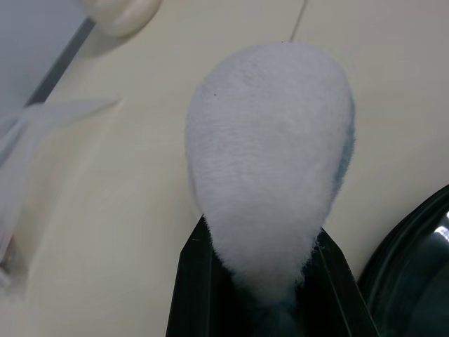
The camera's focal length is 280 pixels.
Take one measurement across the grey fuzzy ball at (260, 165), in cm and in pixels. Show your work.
Actual span ≈ 5.9 cm
Opposite edges: (229, 271), (296, 44)
Span in pixels = √((296 − 229)² + (271 − 44)²) = 237 px
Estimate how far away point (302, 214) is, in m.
0.057
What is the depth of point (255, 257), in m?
0.060
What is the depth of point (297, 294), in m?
0.064
